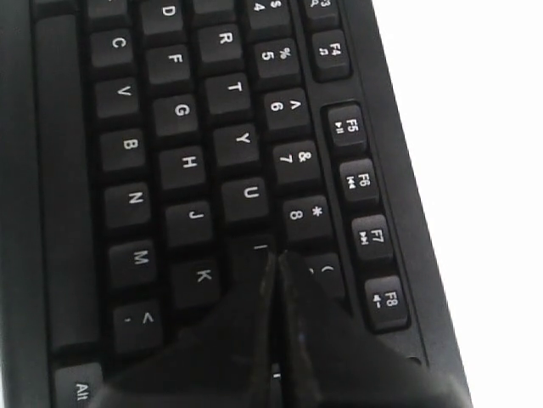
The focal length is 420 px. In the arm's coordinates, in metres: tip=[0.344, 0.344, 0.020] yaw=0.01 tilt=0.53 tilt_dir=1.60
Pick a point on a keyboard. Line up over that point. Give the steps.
Keyboard: at (187, 111)
Spot straight below the gripper: (275, 301)
Gap right in the picture ≈ -0.030 m
Gap up in the picture ≈ 0.062 m
Picture right, in the arm's axes = (cos(yaw), sin(yaw)) = (cos(0.01), sin(0.01)) = (1.000, 0.010)
Picture up, in the arm's axes = (-sin(yaw), cos(yaw)) = (-0.010, 1.000)
Move = gap right * picture right + gap up * picture up = -0.030 * (1.000, 0.010) + 0.062 * (-0.010, 1.000) = (-0.031, 0.062) m
New position = tip + move = (0.344, 0.344) + (-0.031, 0.062) = (0.313, 0.406) m
Distance to move = sqrt((-0.031)^2 + 0.062^2) = 0.069 m
Lined up before moving (within 0.02 m)? 0.069 >= 0.02, so no
